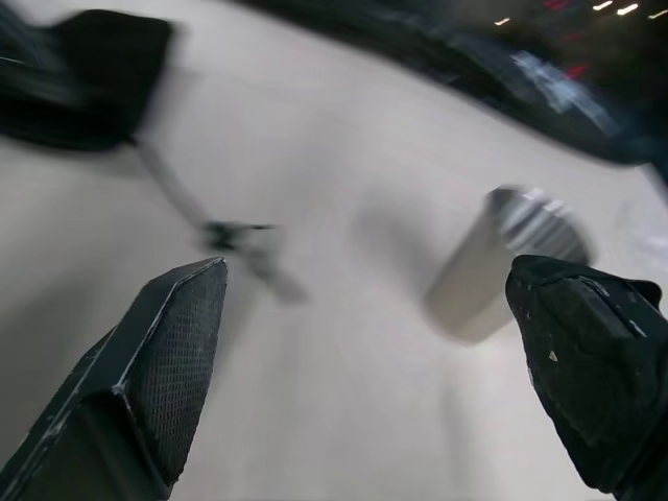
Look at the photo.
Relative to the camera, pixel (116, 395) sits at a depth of 0.055 m.
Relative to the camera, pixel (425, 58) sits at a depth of 0.502 m.
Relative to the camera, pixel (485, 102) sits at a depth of 0.521 m.
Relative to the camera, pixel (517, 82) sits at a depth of 0.528 m.
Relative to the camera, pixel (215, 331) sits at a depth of 0.093 m.
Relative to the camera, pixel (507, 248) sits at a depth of 0.206 m.
